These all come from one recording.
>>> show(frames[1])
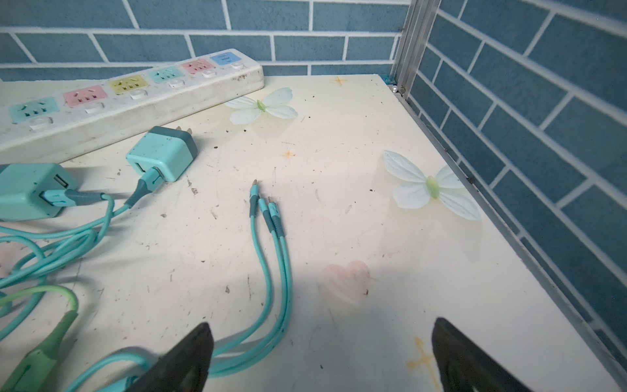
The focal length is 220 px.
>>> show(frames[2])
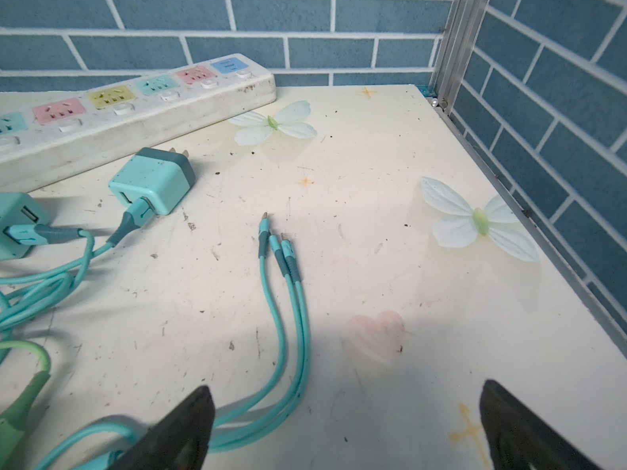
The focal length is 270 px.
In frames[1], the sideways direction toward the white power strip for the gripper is left.
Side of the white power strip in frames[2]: left.
